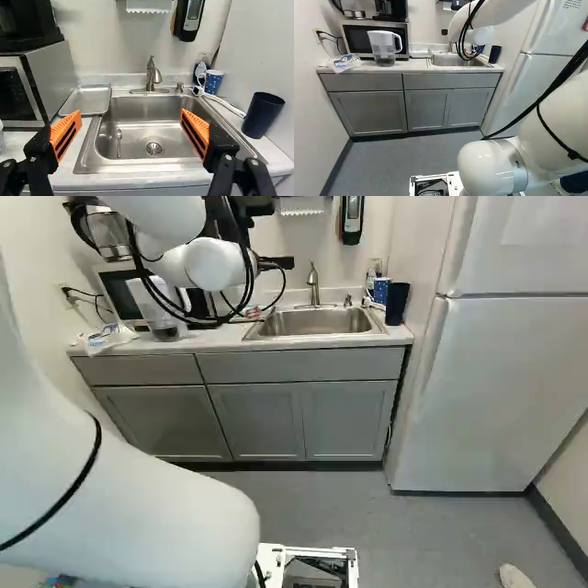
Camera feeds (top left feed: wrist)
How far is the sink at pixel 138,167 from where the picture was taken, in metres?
0.398 metres

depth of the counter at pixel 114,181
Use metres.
0.367 metres

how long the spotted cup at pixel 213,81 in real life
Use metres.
0.149 metres

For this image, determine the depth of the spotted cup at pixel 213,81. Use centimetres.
73.0 centimetres

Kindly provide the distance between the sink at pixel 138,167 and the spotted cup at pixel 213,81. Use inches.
24.8 inches

